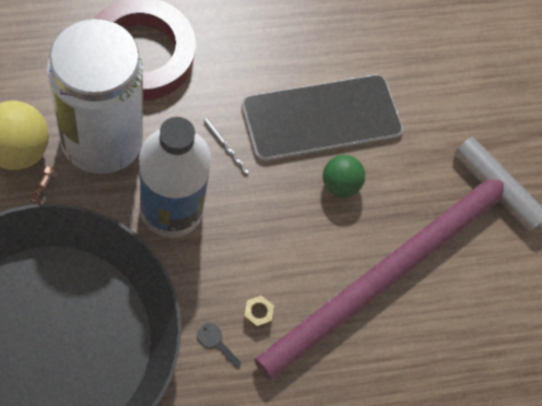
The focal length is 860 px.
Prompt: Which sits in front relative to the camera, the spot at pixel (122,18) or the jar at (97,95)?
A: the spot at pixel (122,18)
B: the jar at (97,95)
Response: B

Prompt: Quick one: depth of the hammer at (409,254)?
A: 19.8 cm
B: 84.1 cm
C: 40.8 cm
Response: B

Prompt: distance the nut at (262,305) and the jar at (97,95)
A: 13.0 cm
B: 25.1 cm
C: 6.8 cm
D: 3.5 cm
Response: B

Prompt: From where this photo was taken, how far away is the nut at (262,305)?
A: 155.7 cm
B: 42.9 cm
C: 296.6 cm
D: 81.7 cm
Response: D

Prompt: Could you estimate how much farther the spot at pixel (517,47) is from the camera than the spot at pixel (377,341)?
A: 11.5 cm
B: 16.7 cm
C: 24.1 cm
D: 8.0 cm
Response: B

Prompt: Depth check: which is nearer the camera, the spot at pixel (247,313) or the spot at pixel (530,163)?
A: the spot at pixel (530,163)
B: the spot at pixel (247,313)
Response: B

